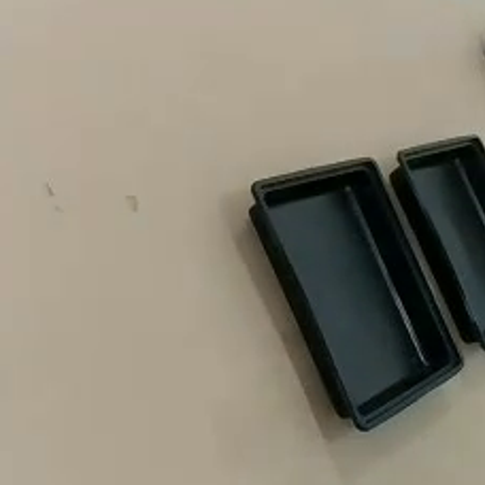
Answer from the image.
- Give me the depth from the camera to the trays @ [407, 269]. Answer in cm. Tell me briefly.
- That's 61.8 cm.
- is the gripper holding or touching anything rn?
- Nothing that can be seen.
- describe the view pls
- Two empty black rectangular trays sit at an angle on a plain beige surface, with the right one cut off by the image edge and a few small marks on the surface at left.
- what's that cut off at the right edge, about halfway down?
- It's a black rectangular tray, only partly in view.
